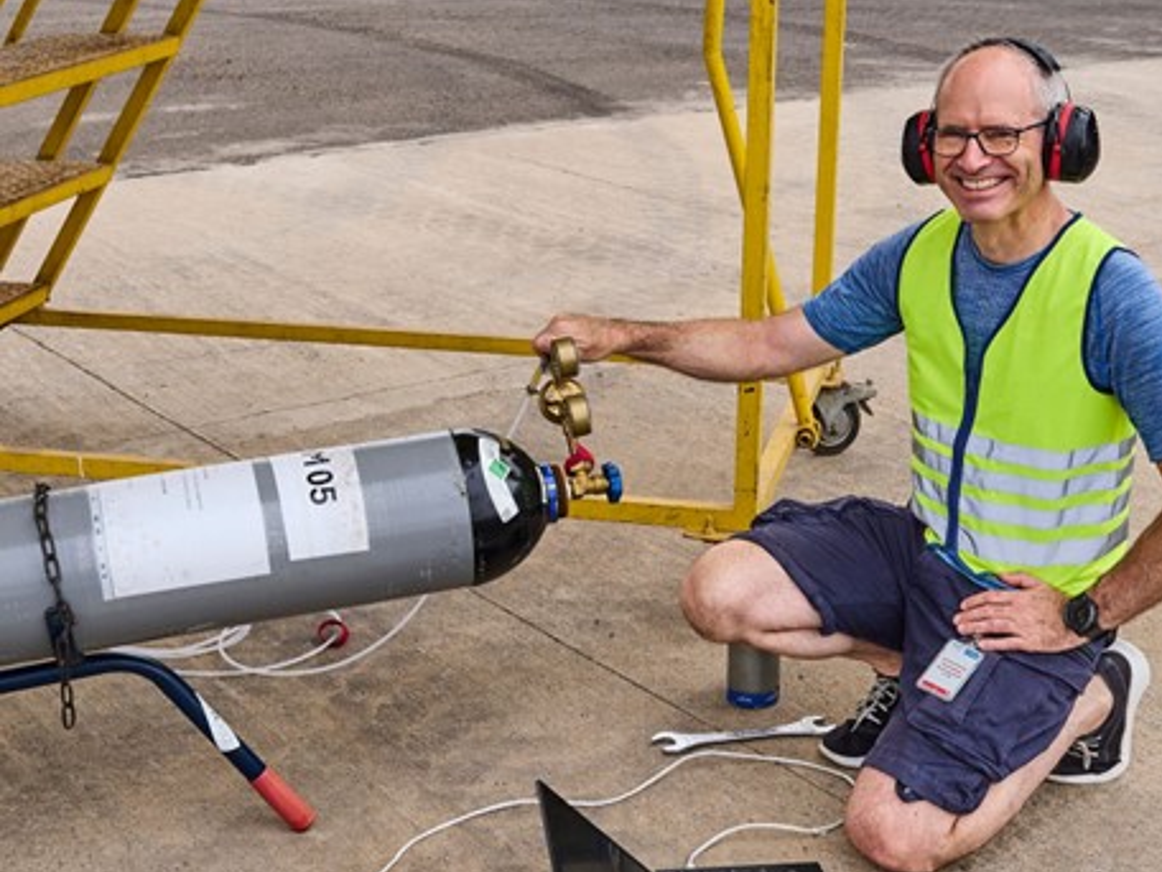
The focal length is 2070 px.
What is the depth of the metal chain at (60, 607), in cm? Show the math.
Edge pixels: (38, 483), (75, 725)
Physical span across the view: about 38.3 cm
Span in pixels = sqrt((75 - 38)^2 + (725 - 483)^2) = 245 px
Distance = focal length * physical span / span in pixels = 2070 * 38.3 / 245 = 323.6 cm
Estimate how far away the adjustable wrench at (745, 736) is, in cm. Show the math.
Edge pixels: (650, 745), (834, 725)
Physical span across the view: about 34.1 cm
Span in pixels = sqrt((834 - 650)^2 + (745 - 725)^2) = 185 px
Distance = focal length * physical span / span in pixels = 2070 * 34.1 / 185 = 381.6 cm
